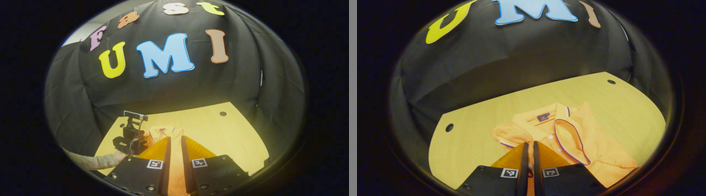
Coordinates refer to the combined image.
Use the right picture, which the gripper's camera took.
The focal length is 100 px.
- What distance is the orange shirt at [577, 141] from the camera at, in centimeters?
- Roughly 17.0cm from the viewpoint.
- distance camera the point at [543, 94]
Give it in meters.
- Its depth is about 0.392m.
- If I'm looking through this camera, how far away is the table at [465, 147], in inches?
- About 7.9in from the camera.
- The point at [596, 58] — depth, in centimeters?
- I'd say 43.3cm.
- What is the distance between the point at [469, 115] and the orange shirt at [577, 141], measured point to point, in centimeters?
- Roughly 42.1cm in a straight line.
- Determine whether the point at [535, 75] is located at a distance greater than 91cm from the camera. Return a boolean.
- False
